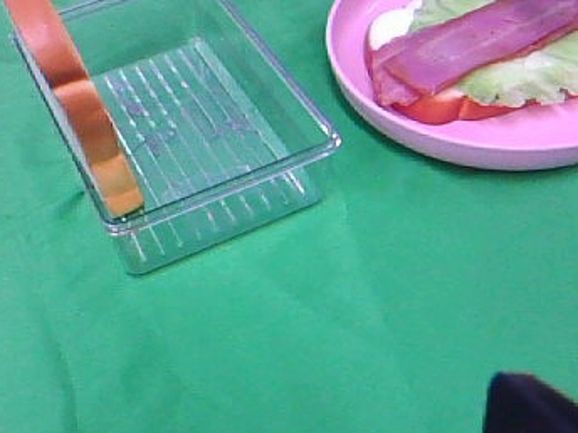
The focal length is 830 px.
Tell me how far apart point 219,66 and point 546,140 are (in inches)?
8.24

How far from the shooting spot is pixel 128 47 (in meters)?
0.554

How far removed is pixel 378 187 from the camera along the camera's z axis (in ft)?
1.575

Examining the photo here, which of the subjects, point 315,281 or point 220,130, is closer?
point 315,281

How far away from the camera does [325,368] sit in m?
0.404

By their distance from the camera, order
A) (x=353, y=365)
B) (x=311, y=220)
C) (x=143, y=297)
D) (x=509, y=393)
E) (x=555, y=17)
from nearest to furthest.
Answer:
(x=509, y=393), (x=353, y=365), (x=143, y=297), (x=311, y=220), (x=555, y=17)

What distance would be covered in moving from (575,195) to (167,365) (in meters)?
0.242

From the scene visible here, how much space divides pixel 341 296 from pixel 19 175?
0.210m

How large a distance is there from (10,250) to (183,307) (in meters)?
0.108

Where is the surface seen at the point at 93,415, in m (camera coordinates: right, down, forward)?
(-0.093, 0.095, 0.388)

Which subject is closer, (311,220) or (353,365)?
(353,365)

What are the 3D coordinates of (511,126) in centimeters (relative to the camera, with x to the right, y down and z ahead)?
(13.0, -5.3, 50.3)

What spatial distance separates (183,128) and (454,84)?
16.4cm

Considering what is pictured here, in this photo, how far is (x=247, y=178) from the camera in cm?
42.4

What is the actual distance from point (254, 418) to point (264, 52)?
213 mm

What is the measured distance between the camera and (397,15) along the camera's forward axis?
1.781 ft

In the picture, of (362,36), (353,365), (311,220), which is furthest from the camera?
(362,36)

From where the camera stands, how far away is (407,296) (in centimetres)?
43.1

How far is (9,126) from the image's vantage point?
0.520 meters

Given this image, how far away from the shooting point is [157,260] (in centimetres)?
44.3

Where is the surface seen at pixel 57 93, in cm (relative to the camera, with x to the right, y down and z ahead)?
(-11.1, -5.9, 39.0)

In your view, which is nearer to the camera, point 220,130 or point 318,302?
point 318,302

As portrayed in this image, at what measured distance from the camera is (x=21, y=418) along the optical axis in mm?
387
